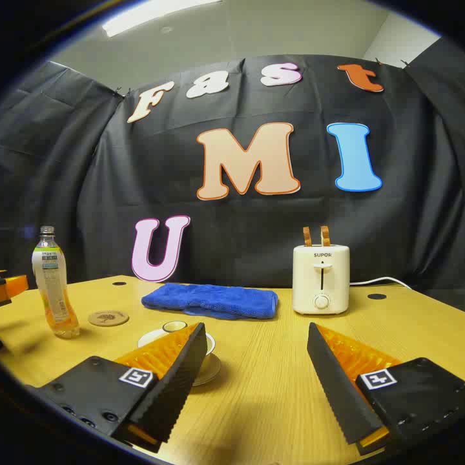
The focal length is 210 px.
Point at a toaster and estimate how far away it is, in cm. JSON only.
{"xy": [321, 279], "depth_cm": 43.5}
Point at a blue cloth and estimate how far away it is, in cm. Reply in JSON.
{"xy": [210, 301], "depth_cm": 46.6}
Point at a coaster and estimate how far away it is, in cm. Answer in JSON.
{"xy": [108, 318], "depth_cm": 33.7}
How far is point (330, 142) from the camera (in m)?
0.667
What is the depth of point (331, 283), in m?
0.433
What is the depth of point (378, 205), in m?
0.642
